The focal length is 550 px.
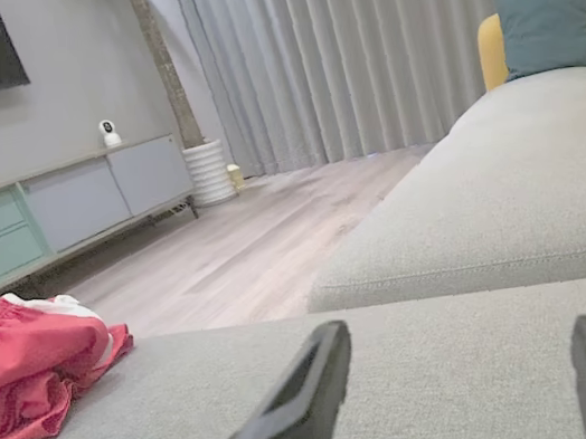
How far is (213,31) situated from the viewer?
14.199ft

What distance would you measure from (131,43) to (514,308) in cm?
381.9

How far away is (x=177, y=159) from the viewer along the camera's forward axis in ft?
11.305

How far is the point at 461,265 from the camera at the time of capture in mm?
638

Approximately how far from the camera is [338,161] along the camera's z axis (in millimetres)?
4202

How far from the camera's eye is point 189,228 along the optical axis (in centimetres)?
330.8

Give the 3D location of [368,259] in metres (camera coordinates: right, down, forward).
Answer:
(0.097, 0.052, 0.732)

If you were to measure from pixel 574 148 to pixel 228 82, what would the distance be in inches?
145.81

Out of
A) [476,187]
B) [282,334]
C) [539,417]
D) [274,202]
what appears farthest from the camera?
[274,202]

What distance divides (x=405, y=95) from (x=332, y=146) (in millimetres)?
661

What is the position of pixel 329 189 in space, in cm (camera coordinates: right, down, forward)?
(20.5, -17.0, 320.6)

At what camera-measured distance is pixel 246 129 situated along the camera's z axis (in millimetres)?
4449

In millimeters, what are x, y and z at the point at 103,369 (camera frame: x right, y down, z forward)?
(-176, 144, 576)

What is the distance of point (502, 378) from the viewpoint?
30.7cm

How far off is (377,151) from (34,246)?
7.406ft

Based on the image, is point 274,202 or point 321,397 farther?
point 274,202

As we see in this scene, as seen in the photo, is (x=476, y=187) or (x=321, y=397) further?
(x=476, y=187)

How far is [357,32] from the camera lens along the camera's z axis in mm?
3886

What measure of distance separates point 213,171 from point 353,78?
45.24 inches

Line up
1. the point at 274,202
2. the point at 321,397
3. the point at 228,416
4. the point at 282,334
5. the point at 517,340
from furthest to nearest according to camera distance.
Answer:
the point at 274,202 > the point at 282,334 > the point at 228,416 > the point at 517,340 > the point at 321,397

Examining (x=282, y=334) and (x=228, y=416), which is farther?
(x=282, y=334)

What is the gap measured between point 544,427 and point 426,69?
147.83 inches

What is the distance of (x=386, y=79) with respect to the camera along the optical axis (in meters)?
3.895
